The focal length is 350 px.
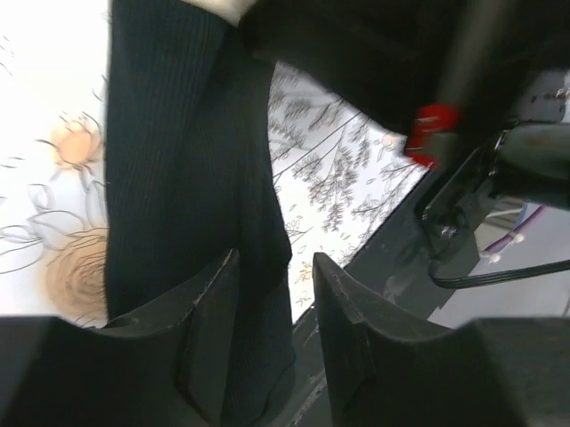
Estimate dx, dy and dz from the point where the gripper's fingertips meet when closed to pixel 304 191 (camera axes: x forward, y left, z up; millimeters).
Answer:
(41, -16, 32)

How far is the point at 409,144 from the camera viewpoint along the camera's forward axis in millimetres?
96

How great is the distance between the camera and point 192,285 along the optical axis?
4.01 inches

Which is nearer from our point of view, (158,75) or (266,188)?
(158,75)

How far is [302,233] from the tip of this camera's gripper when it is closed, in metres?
0.05

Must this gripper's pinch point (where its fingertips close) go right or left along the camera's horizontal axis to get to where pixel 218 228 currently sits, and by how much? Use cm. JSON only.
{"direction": "left", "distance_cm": 2.4}

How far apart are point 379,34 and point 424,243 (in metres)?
0.20

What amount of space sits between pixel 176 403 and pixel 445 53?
0.09m

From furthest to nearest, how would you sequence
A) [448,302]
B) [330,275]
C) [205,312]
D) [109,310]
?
[448,302] > [109,310] > [330,275] > [205,312]

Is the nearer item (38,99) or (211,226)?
(38,99)

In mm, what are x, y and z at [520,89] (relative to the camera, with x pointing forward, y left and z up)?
(74, -52, 27)

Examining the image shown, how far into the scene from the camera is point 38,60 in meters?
0.12

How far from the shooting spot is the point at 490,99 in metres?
0.08

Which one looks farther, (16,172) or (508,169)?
(508,169)

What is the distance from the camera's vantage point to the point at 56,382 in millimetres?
35

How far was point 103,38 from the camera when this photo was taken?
0.403 feet

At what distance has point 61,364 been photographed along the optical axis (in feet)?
0.12

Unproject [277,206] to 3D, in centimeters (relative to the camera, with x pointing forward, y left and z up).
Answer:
(17.4, 0.0, 0.5)

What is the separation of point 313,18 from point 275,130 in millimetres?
64

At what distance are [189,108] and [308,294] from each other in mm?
131

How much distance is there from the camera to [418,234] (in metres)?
0.26

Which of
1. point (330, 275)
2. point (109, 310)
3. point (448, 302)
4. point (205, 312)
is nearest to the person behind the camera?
point (205, 312)

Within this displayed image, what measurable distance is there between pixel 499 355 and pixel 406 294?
26.1cm

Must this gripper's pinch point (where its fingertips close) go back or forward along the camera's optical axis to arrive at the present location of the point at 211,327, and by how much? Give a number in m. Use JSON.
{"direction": "back", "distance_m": 0.058}

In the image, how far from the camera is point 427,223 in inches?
10.01

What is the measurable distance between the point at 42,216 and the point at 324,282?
0.10 meters

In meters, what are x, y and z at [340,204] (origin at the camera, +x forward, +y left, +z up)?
(0.208, -0.037, 0.007)
